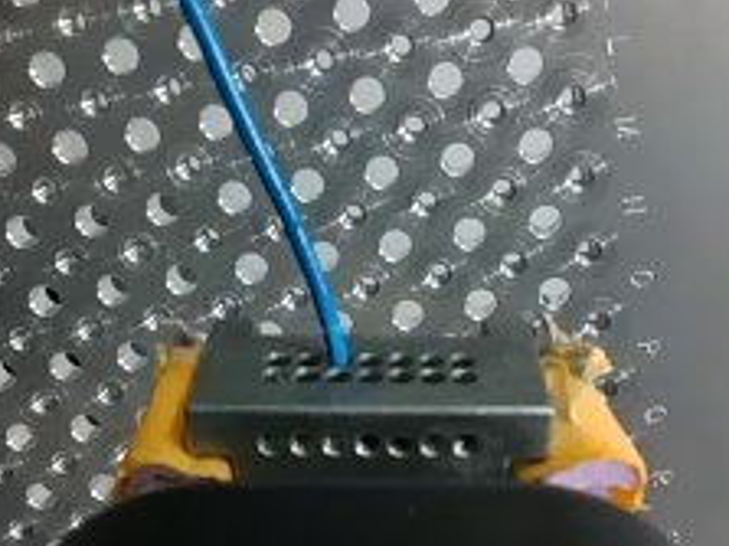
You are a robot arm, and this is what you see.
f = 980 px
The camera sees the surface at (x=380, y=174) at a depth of 260 millimetres.
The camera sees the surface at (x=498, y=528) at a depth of 82 millimetres.
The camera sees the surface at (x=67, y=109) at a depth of 263 millimetres.
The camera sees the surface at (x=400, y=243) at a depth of 264 millimetres.
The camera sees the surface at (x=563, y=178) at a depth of 257 millimetres.
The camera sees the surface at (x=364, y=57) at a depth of 252 millimetres.
